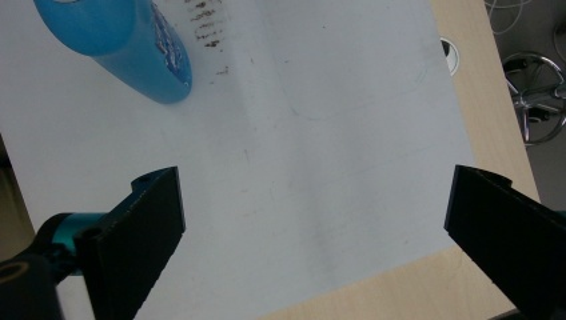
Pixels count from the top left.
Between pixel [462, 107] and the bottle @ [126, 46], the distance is 15.4 in.
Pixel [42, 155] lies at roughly 12.1 in from the camera.
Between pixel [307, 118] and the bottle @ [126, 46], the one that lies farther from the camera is pixel [307, 118].
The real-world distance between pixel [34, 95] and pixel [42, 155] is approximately 2.5 in.
